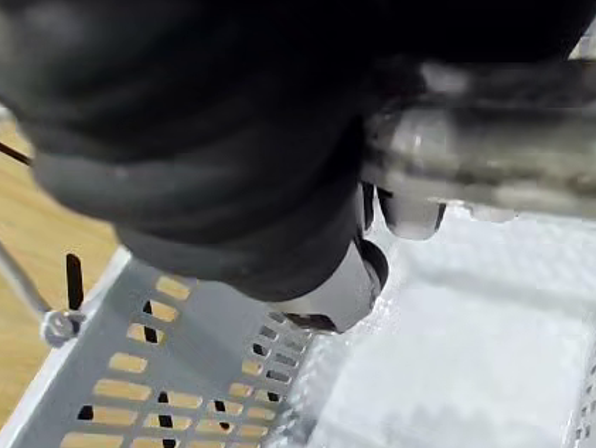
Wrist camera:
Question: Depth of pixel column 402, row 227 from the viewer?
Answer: approximately 105 millimetres

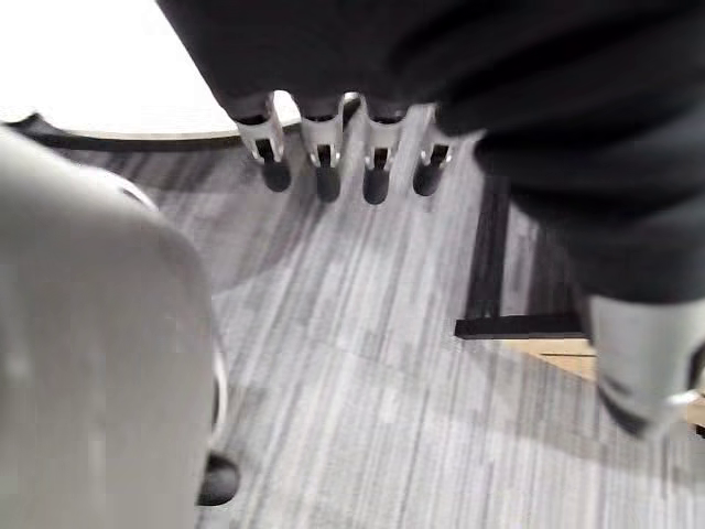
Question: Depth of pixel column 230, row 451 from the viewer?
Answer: approximately 451 millimetres

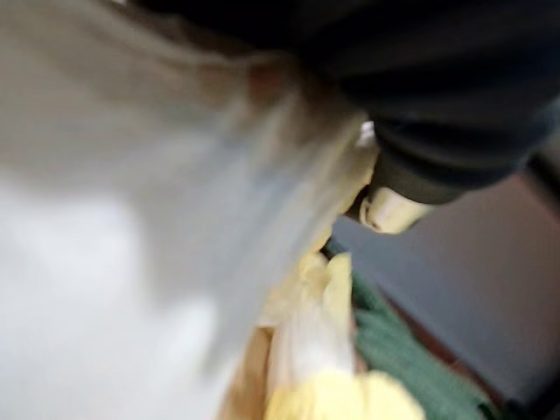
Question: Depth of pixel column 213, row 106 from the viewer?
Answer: approximately 72 millimetres

